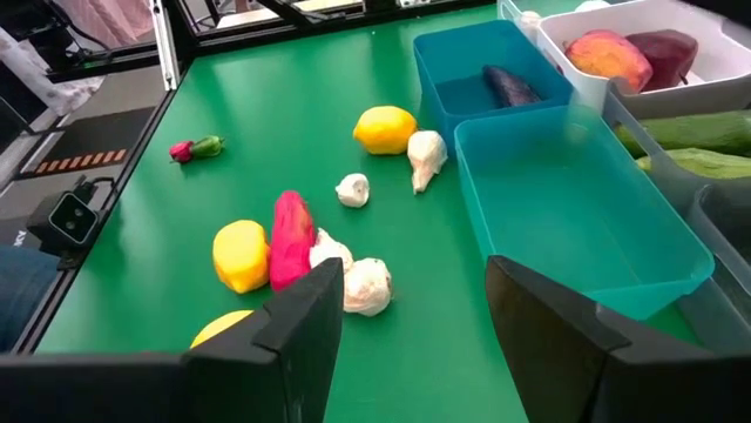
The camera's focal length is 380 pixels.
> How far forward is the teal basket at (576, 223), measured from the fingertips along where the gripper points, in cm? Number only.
21.4
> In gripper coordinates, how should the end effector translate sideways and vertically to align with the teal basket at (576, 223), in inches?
right by 6.6, down by 2.8
